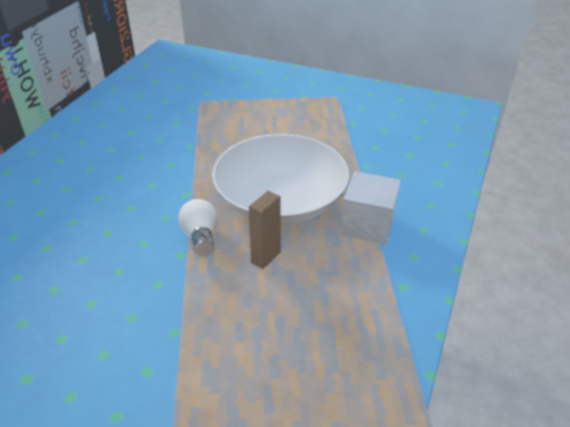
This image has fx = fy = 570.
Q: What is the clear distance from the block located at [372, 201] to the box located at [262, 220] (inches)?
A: Roughly 3.3 inches.
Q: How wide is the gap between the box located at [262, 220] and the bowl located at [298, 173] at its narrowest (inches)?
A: Roughly 0.3 inches.
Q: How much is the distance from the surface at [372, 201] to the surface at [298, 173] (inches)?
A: Roughly 6.4 inches.
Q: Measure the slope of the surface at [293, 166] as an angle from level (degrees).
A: Roughly 33°.
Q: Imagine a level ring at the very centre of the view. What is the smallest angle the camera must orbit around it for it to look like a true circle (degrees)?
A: Roughly 50°.
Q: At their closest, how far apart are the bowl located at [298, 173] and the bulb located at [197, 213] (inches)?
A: Roughly 0.6 inches.
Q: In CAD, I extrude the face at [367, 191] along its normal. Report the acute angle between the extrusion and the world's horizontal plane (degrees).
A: Roughly 90°.
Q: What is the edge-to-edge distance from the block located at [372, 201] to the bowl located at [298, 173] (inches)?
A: Roughly 0.2 inches.
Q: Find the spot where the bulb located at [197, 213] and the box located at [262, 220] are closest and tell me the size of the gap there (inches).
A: Roughly 1.7 inches.
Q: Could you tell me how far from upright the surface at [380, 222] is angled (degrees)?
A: Roughly 0°.
